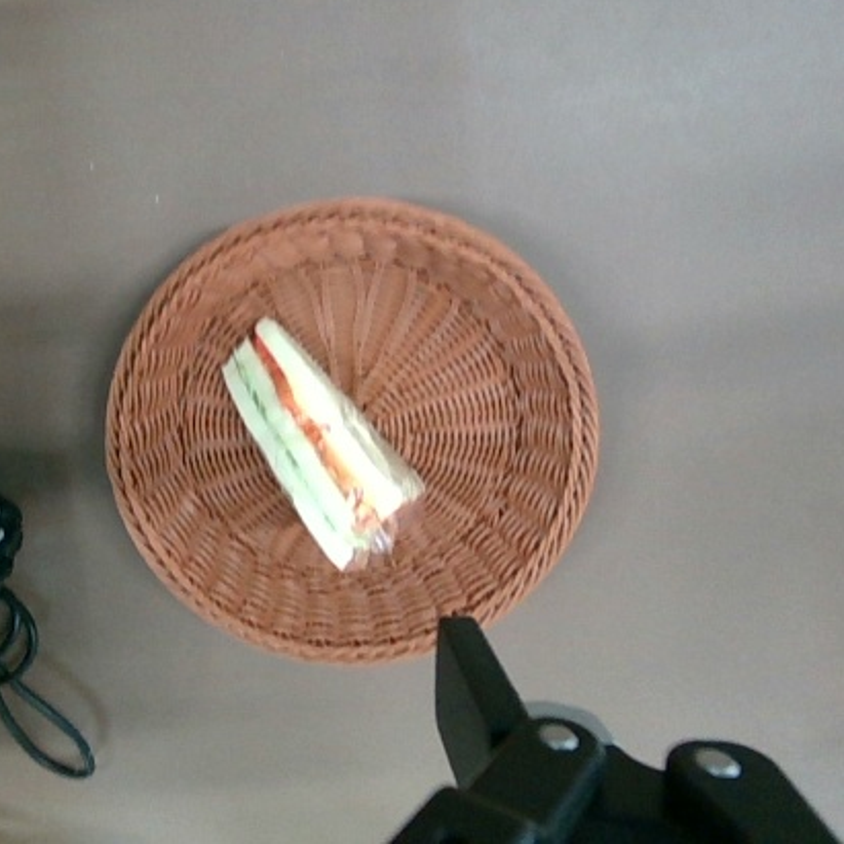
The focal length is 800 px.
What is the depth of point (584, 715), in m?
0.581
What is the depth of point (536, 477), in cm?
50.4
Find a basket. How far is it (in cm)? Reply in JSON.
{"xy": [430, 325], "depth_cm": 50.1}
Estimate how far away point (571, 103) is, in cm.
48.0
